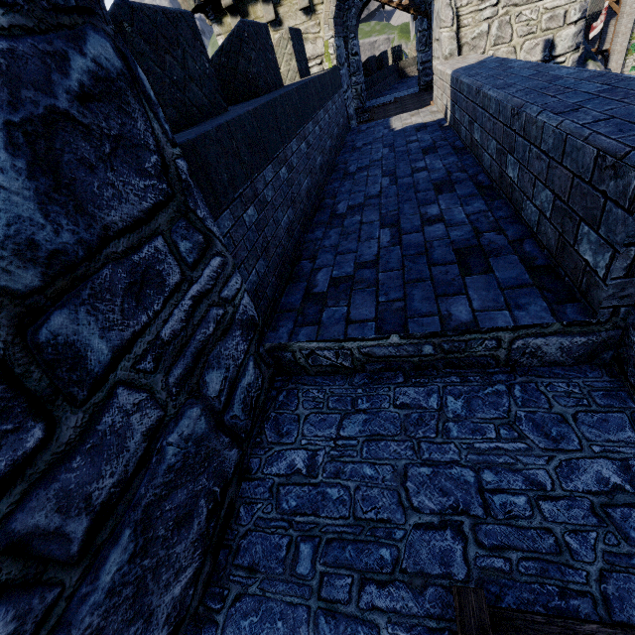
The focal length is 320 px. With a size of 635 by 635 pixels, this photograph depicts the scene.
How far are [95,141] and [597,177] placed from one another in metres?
2.92

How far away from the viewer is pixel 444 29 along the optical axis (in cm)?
843

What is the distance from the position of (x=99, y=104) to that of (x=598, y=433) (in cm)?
349

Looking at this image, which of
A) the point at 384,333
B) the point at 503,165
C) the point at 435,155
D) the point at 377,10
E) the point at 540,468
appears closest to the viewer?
the point at 540,468

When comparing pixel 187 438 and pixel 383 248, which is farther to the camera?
pixel 383 248

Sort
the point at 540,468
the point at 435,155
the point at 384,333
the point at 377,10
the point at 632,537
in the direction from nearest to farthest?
the point at 632,537, the point at 540,468, the point at 384,333, the point at 435,155, the point at 377,10

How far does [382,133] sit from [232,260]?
794cm

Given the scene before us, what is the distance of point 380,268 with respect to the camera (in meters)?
3.47

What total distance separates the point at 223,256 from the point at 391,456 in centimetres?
198

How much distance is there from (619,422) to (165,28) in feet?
16.6

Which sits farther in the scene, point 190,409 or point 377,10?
point 377,10

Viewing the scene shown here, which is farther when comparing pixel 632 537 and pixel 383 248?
pixel 383 248

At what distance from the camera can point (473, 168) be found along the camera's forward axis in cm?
499

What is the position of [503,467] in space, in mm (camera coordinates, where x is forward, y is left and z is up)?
(2094, -1227, -991)

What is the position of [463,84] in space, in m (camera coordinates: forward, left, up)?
(5.57, -2.57, 4.08)

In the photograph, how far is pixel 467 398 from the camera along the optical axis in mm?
2529

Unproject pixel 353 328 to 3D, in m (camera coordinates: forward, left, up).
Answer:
(2.82, -0.32, -0.10)

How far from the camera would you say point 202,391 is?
2.11 metres

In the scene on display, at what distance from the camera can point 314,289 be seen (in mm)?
3510

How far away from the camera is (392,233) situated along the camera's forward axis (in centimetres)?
405

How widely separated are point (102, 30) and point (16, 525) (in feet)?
7.37

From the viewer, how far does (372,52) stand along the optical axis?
6925 cm

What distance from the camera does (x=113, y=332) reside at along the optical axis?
1522mm
